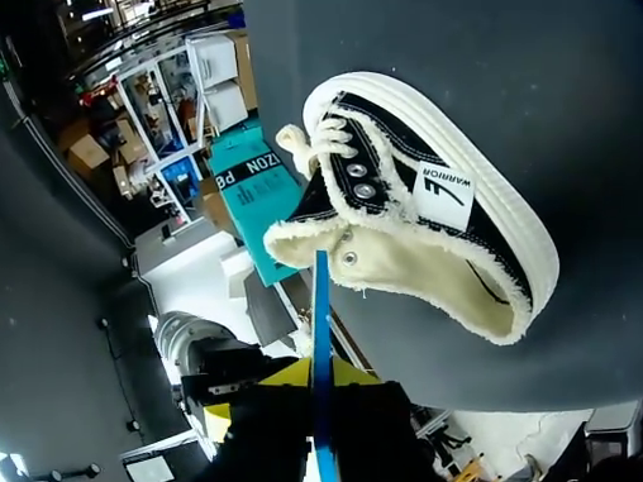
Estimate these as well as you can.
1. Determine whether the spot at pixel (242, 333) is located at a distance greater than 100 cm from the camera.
Yes.
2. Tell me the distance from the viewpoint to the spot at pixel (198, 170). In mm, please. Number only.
2841
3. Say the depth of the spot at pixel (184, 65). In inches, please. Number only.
72
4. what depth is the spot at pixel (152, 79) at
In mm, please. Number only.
1729
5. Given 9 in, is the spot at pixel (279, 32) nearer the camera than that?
No.
